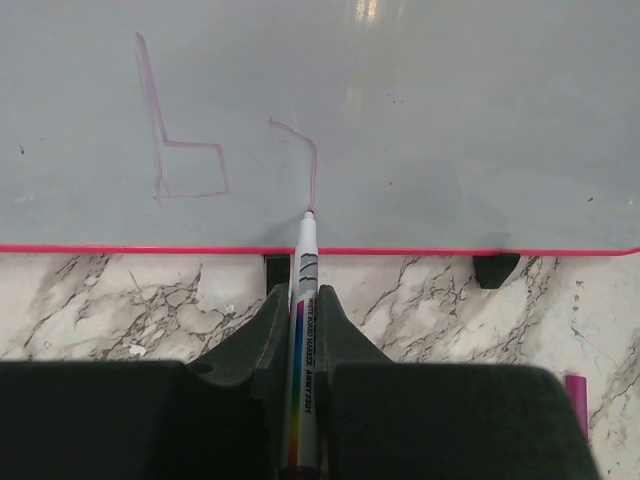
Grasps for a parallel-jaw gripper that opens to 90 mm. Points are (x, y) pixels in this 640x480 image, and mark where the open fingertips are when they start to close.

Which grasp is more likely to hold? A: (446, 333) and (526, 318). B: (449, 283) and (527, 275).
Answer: B

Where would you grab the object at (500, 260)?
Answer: [[464, 264], [507, 283]]

